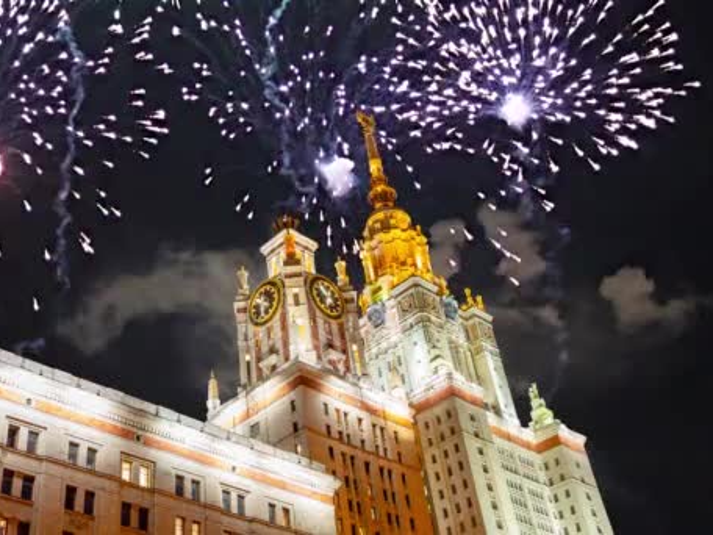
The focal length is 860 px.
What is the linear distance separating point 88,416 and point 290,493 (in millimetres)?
19419

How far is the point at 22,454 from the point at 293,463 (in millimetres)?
24756

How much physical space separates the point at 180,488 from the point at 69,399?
11.0 meters

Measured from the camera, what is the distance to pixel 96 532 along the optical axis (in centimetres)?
5740

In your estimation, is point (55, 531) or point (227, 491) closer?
point (55, 531)

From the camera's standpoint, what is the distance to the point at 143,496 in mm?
61773

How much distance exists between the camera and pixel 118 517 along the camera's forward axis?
59.2m

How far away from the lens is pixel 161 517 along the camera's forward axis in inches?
2442

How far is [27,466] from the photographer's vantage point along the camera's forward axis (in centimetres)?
5588

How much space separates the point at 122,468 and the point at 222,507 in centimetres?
894

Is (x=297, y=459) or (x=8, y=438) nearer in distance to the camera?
(x=8, y=438)

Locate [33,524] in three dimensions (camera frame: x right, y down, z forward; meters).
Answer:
(-20.70, 16.48, 54.17)

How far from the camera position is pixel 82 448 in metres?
60.0

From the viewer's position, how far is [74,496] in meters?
57.7

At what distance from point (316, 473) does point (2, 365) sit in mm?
29303

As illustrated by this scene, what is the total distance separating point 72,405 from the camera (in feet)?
200

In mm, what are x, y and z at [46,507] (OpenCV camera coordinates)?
(-20330, 15705, 55376)

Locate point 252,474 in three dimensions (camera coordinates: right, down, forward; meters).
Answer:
(-8.54, 16.95, 69.95)

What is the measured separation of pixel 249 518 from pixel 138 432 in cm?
1136

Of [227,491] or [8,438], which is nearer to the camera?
[8,438]

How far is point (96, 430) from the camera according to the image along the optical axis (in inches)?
2419
